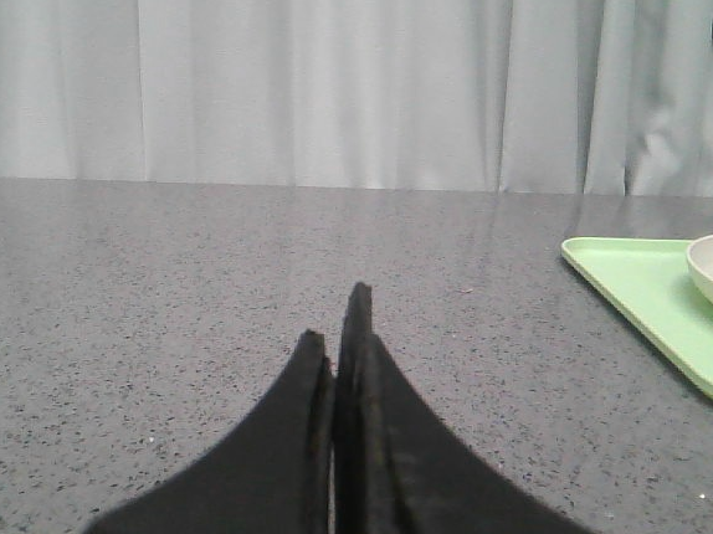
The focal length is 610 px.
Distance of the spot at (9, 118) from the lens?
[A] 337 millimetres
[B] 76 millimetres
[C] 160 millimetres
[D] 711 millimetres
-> [D]
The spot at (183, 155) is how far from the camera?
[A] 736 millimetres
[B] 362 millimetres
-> [A]
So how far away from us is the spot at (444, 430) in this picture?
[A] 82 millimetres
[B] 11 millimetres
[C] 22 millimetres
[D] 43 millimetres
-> [A]
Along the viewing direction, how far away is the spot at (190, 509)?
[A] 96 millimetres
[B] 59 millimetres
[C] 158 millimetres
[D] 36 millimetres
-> [B]
